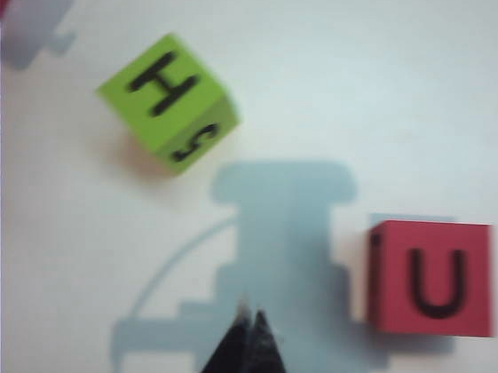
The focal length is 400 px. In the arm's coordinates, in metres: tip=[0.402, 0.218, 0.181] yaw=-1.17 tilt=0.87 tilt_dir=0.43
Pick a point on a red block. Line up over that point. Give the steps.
Red block: pixel (429, 266)
Spot straight below the gripper: (283, 307)
Error right in the image ≈ 0.071 m
Error up in the image ≈ 0.021 m
Image right, in the arm's axes = (cos(yaw), sin(yaw)) = (cos(-1.17), sin(-1.17)) = (0.390, -0.921)
Image up, in the arm's axes = (-sin(yaw), cos(yaw)) = (0.921, 0.390)
Move = error right × image right + error up × image up = 0.071 × (0.390, -0.921) + 0.021 × (0.921, 0.390) = (0.047, -0.057) m
New position = tip + move = (0.402, 0.218) + (0.047, -0.057) = (0.449, 0.161) m
Length of the move = √(0.047² + (-0.057)²) = 0.074 m
Lined up already (within 0.02 m)? 0.074 ≥ 0.02, so no
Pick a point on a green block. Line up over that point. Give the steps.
Green block: pixel (172, 104)
Spot straight below the gripper: (283, 307)
Error right in the image ≈ -0.058 m
Error up in the image ≈ 0.101 m
Image right, in the arm's axes = (cos(yaw), sin(yaw)) = (cos(-1.17), sin(-1.17)) = (0.390, -0.921)
Image up, in the arm's axes = (-sin(yaw), cos(yaw)) = (0.921, 0.390)
Move = error right × image right + error up × image up = -0.058 × (0.390, -0.921) + 0.101 × (0.921, 0.390) = (0.070, 0.093) m
New position = tip + move = (0.402, 0.218) + (0.070, 0.093) = (0.472, 0.311) m
Length of the move = √(0.070² + 0.093²) = 0.116 m
Lined up already (within 0.02 m)? 0.116 ≥ 0.02, so no
